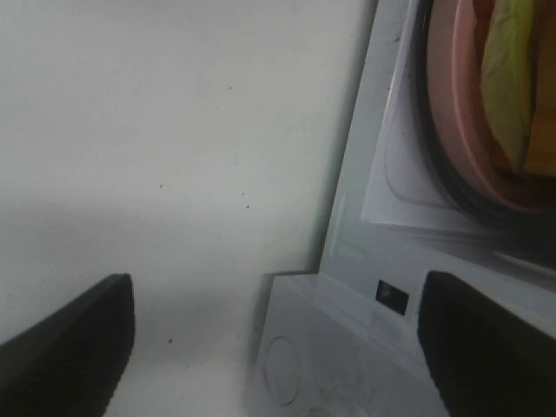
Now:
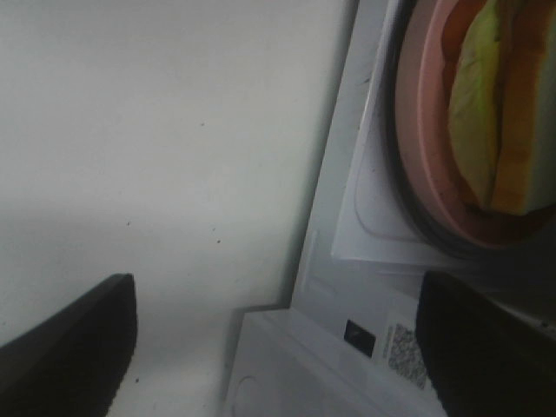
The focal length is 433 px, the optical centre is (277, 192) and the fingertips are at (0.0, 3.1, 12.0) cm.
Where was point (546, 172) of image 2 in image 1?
out of view
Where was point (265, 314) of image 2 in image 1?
[294, 278]
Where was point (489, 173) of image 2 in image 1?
[523, 134]
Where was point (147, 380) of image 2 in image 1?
[179, 342]
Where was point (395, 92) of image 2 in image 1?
[426, 50]
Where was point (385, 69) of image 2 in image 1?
[415, 28]
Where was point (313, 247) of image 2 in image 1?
[341, 212]
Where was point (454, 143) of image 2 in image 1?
[487, 103]
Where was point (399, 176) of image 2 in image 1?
[429, 139]
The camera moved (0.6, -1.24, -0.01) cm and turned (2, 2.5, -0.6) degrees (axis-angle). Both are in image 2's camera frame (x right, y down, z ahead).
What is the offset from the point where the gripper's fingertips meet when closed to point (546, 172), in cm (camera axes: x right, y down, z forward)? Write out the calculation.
In image 1: out of view, so can't triangulate
Depth by eye: about 26.7 cm
Right of the camera: about 16.4 cm
Down from the camera: about -1.2 cm
From the fingertips = (right, down, depth) - fingertips = (16.4, -1.2, 26.7) - (0.0, 3.1, 12.0) = (16.4, -4.3, 14.7) cm
Between the fingers? no
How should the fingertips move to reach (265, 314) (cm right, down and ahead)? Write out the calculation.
In image 1: (294, 278)
Lens distortion: small
With the camera's turn undone = (294, 278) rotated by (-2, -2.5, 0.6) degrees = (274, 294)
Disparity in y = 294 - 314 = -20 px
Pixels from centre = 294 - 192 = 102 px
Depth = (focal length * move down - pixels from centre * move ahead) / disparity = (433 * (-1.24) - 102 * (-0.01)) / (-20) = (-536.92 - (-1.02)) / (-20) = -535.9 / (-20) = 26.8 cm
Right of the camera = (x - centre x) * depth / focal length = (265 - 277) * 26.8 / 433 = -0.7 cm
Down from the camera = (y - centre y) * depth / focal length = (314 - 192) * 26.8 / 433 = 7.6 cm
From the fingertips = (right, down, depth) - fingertips = (-0.7, 7.6, 26.8) - (0.0, 3.1, 12.0) = (-0.7, 4.5, 14.8) cm
Between the fingers? no
